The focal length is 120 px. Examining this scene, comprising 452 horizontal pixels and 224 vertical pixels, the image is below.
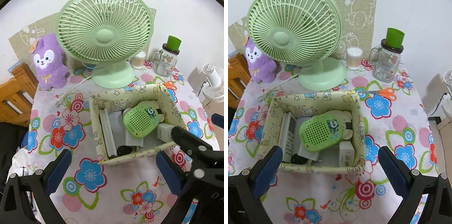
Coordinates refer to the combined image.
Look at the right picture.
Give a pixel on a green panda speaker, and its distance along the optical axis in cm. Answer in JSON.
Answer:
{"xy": [321, 134], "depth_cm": 24.2}

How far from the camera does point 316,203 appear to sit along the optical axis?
8.27 inches

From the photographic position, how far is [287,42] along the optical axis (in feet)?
0.600

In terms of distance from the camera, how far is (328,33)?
0.182 metres

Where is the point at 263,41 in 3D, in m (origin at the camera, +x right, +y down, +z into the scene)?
(-0.158, -0.153, 0.178)

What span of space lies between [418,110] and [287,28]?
421 mm

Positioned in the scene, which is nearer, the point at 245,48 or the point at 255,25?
the point at 255,25

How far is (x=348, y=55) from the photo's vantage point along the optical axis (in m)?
0.380

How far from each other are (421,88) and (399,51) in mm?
502

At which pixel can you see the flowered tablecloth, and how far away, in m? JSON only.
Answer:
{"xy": [378, 135], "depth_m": 0.296}

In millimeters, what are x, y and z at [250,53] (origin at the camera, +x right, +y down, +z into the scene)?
(-322, -220, 301)

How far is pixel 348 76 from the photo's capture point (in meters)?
0.405

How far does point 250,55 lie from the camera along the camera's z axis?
0.305 meters

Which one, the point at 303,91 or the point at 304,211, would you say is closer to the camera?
the point at 304,211

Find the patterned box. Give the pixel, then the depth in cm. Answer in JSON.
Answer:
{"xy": [269, 120], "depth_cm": 21.8}

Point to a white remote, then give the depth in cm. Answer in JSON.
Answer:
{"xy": [289, 134], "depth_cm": 26.0}

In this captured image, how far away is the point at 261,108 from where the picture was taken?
13.49 inches

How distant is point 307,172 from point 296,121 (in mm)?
171

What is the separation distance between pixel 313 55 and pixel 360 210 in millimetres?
367

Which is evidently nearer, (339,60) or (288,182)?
(288,182)

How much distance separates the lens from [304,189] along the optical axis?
22.7 centimetres
